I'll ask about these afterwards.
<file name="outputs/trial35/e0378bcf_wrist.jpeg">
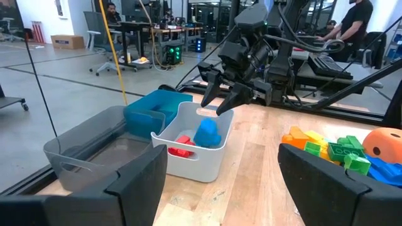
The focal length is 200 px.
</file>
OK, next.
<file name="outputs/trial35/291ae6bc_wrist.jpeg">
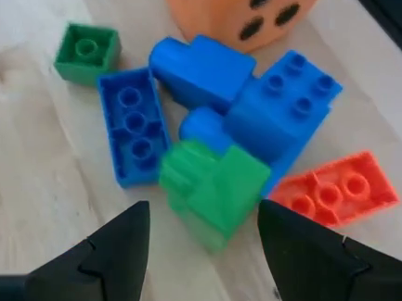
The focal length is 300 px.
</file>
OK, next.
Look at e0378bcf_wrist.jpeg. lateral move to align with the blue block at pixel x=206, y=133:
Left 0.002 metres.
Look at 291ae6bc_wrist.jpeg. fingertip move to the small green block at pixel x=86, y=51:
Left 0.065 metres, up 0.054 metres, forward 0.100 metres.
